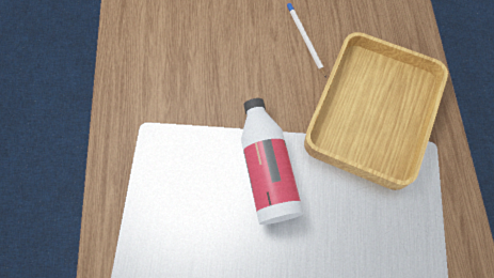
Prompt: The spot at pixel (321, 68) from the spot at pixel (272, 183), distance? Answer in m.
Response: 0.21 m

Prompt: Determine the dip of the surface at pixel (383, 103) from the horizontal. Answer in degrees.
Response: 0°

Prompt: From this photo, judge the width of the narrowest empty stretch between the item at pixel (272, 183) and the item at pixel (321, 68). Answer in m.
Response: 0.11 m

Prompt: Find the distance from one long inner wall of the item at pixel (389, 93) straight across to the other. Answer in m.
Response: 0.15 m

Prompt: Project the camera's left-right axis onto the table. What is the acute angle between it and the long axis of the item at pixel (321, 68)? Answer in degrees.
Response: 69°

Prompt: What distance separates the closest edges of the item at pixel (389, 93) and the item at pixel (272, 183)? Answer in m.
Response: 0.03 m

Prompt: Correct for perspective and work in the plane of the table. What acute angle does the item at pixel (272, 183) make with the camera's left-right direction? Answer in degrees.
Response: 78°

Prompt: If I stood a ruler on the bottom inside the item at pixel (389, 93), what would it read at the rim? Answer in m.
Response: 0.03 m

